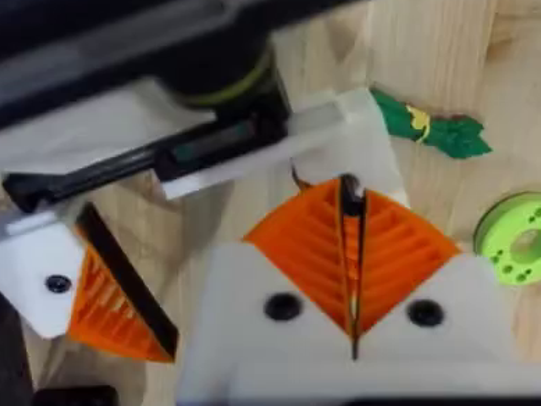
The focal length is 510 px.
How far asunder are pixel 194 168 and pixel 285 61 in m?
0.186

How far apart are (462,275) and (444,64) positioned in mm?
307

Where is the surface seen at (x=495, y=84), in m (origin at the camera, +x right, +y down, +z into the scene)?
(0.176, -0.093, 0.376)

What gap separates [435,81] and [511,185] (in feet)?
0.402

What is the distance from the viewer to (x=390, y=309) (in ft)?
0.310

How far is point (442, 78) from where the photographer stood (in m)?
0.372

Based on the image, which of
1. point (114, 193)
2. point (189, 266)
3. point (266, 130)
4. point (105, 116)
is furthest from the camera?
point (189, 266)

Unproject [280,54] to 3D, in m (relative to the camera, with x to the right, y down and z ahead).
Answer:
(0.007, -0.106, 0.361)

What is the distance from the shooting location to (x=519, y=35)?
14.10 inches

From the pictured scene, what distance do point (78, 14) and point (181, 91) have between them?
1.01 inches

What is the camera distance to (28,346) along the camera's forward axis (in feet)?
1.549

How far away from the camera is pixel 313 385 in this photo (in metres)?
0.079

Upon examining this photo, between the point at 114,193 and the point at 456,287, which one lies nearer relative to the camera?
the point at 456,287

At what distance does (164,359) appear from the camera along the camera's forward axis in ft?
0.860

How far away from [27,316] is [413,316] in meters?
0.202

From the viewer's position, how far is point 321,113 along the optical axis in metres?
0.204

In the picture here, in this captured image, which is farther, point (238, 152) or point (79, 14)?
point (238, 152)

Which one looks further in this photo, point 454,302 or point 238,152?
point 238,152

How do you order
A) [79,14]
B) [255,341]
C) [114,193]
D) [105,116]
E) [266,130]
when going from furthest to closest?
[114,193], [266,130], [105,116], [255,341], [79,14]

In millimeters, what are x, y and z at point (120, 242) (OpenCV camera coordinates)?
(-118, 31, 430)

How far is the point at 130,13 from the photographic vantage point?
0.219 ft

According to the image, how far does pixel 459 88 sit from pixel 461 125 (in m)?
0.029

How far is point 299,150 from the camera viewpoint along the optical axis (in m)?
0.204
